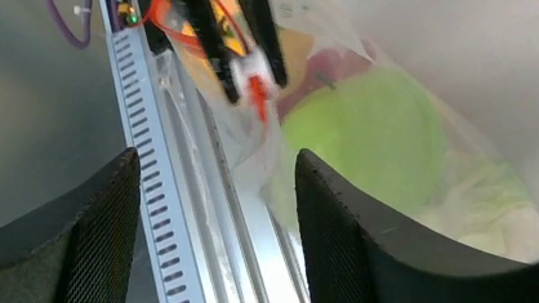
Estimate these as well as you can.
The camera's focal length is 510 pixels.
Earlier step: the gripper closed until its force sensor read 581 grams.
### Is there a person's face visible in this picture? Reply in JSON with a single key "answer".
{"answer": "no"}

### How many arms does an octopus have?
Eight

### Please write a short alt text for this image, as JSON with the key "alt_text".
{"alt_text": "Dark gripper fingers in front of a slotted strip, metallic rails and a translucent plastic bag with a light green shape showing through"}

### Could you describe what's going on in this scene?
Two dark, ridged gripper fingers reach in from the bottom of a tilted view. Beyond them are a pale strip with a row of dark slots, some metallic rails, and a translucent plastic bag or wrap with a large light green rounded shape showing through. Near the top, a blurry black two-pronged object with a white and orange part sits close to some coloured cables.

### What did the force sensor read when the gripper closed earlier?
581 grams

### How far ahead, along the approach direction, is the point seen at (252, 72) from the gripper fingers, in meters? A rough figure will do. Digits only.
0.02

